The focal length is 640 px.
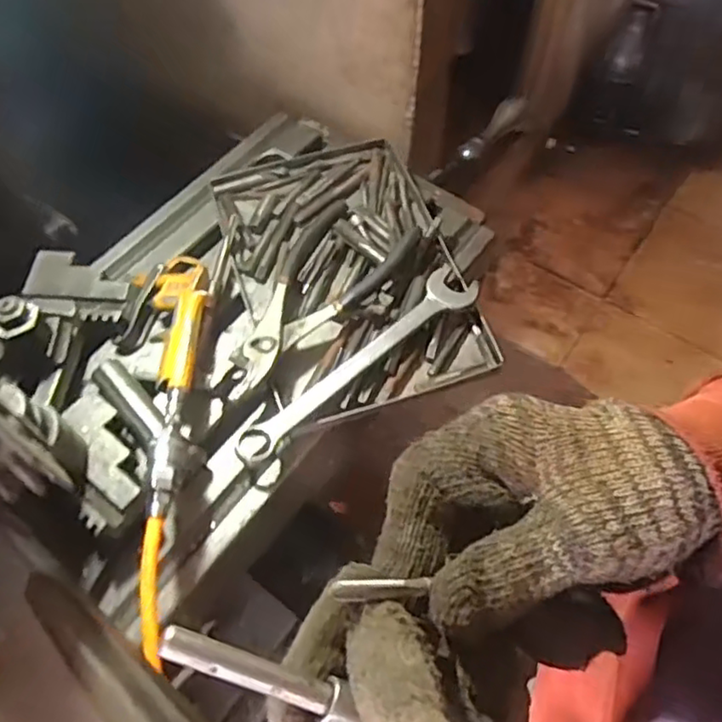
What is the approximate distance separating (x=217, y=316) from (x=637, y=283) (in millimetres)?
1383

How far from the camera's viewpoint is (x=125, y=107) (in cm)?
113.4

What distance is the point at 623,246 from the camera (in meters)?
1.67

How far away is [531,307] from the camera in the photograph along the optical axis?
1.53m

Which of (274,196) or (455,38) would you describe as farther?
(455,38)

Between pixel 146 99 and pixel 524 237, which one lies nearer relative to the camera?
pixel 146 99

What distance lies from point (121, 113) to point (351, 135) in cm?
42.0

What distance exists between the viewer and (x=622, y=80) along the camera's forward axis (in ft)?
5.31

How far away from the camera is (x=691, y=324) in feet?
4.99

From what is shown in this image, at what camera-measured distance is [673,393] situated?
1.39 meters

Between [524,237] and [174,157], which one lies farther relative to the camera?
[524,237]

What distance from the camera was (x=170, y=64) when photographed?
3.524ft

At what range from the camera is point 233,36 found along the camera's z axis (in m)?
1.02

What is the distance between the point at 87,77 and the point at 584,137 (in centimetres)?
127.1

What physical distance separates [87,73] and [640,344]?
1248mm

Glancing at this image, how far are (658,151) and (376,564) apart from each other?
1853 millimetres

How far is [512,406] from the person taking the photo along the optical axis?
10.60 inches

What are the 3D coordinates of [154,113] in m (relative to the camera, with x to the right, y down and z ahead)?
(-0.367, -0.440, 1.143)

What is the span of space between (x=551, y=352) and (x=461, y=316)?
3.565ft

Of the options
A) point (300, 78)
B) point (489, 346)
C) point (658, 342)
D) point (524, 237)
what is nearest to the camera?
point (489, 346)

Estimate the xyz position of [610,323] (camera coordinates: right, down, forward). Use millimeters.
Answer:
(589, -90, 1521)

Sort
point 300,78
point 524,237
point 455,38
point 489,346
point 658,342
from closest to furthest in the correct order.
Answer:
1. point 489,346
2. point 300,78
3. point 658,342
4. point 524,237
5. point 455,38

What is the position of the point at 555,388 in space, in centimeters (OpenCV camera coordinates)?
(45.7, 6.5, 150.9)
